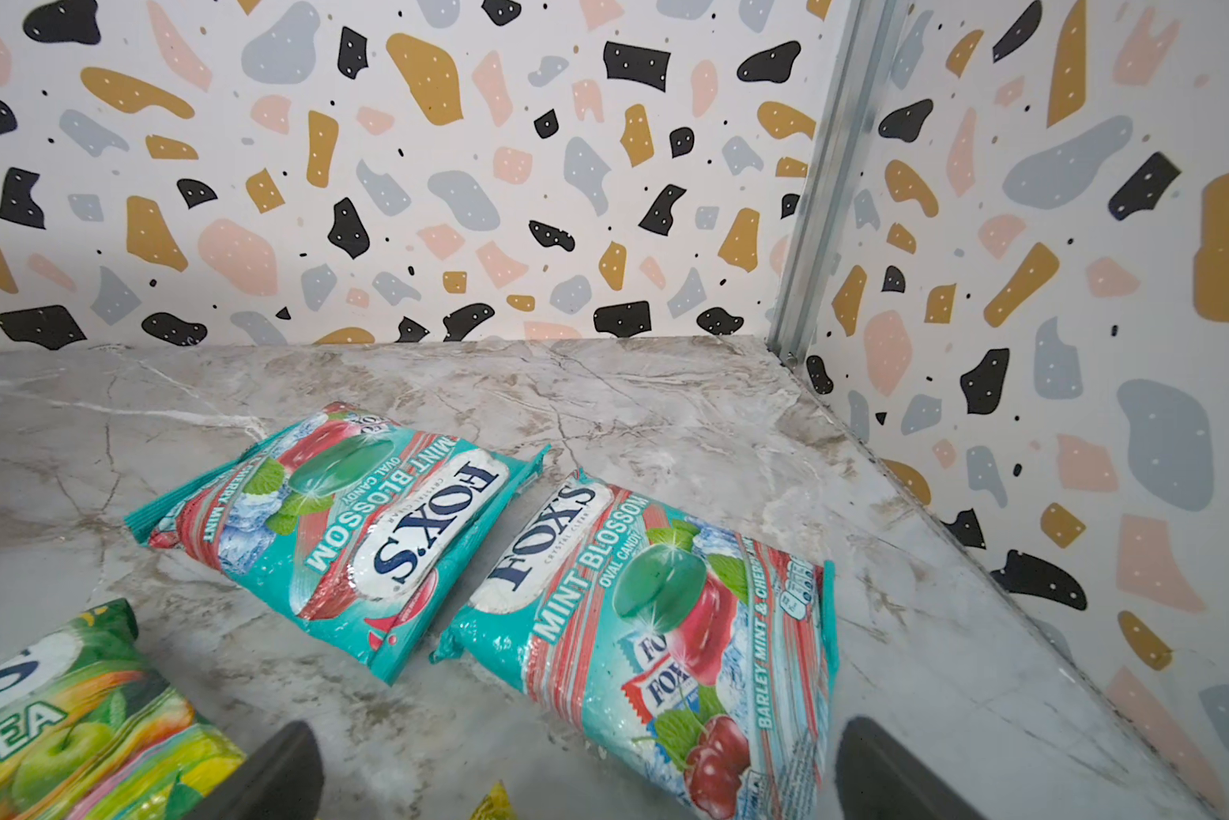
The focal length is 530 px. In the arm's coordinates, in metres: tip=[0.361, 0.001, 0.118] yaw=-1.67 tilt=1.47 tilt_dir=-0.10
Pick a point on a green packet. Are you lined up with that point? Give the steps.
Green packet: pixel (9, 795)
Where the gripper would land if lowered vertically: below the image
Error right in the image ≈ -0.156 m
Error up in the image ≈ 0.026 m
Image right, in the arm's axes = (cos(yaw), sin(yaw)) = (cos(-1.67), sin(-1.67)) = (-0.099, -0.995)
Image up, in the arm's axes = (-sin(yaw), cos(yaw)) = (0.995, -0.099)
Move = error right × image right + error up × image up = -0.156 × (-0.099, -0.995) + 0.026 × (0.995, -0.099) = (0.041, 0.153) m
Target = tip + move = (0.361, 0.001) + (0.041, 0.153) = (0.402, 0.154) m
Length of the move = √(0.041² + 0.153²) = 0.158 m
Lined up (within 0.02 m)? 0.158 ≥ 0.02, so no
